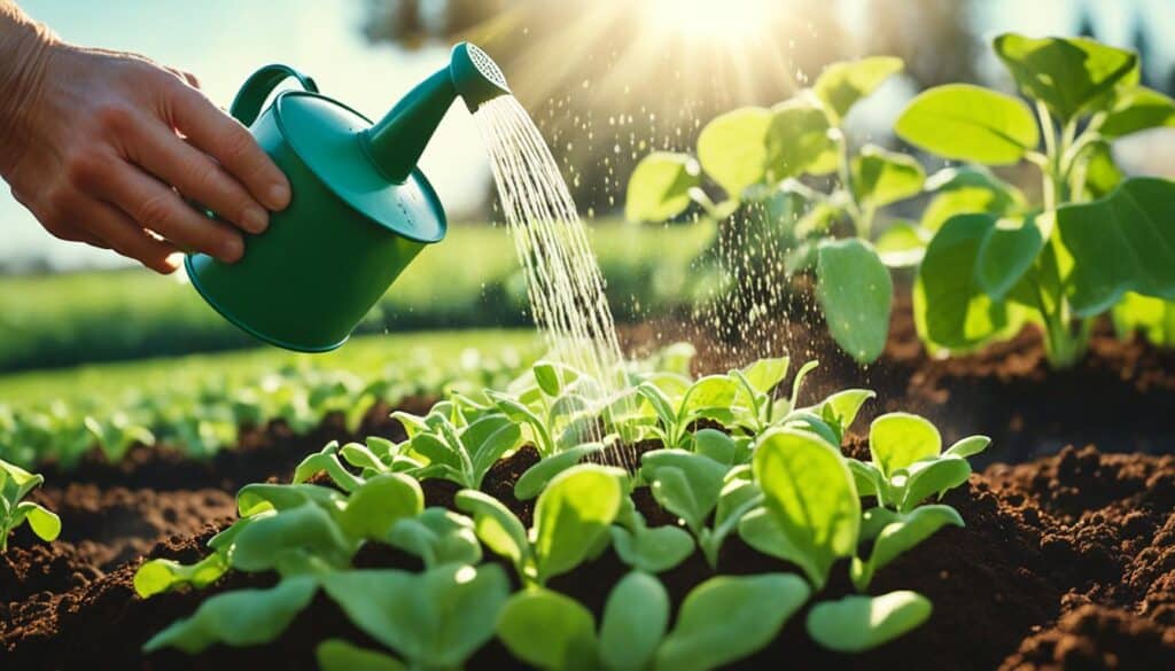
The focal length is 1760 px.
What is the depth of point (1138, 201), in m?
1.370
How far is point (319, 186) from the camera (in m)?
0.952
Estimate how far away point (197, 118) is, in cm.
94.2
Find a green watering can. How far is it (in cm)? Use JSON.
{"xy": [337, 204], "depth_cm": 95.4}
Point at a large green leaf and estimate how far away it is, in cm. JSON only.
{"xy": [239, 617], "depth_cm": 77.8}
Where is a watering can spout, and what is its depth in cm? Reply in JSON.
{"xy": [432, 109], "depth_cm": 96.7}
